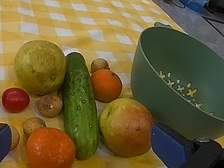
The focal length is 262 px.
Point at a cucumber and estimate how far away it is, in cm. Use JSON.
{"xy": [79, 105], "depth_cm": 27.8}
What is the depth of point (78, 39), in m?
0.441
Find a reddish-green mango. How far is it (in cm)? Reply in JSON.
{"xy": [126, 126], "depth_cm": 25.4}
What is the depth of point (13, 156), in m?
0.238
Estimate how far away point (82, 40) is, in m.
0.444
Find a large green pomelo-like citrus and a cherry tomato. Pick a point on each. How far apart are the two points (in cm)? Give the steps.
Large green pomelo-like citrus: at (39, 67), depth ≈ 27.9 cm
Cherry tomato: at (15, 99), depth ≈ 27.6 cm
Gap in the image plane ≈ 4.4 cm
Depth gap = 27.9 - 27.6 = 0.3 cm
Straight-line distance = sqrt(gap in the image plane^2 + depth gap^2) = sqrt(4.4^2 + 0.3^2) = 4.4 cm
